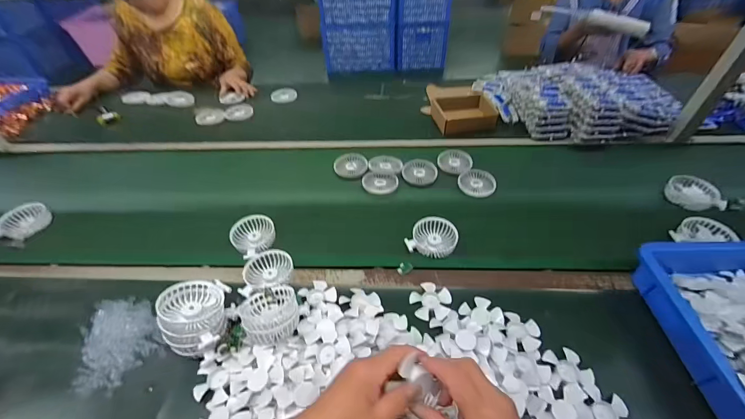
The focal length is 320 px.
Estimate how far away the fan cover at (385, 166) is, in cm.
86.8
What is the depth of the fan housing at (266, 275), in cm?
61.9
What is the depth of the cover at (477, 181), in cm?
80.7
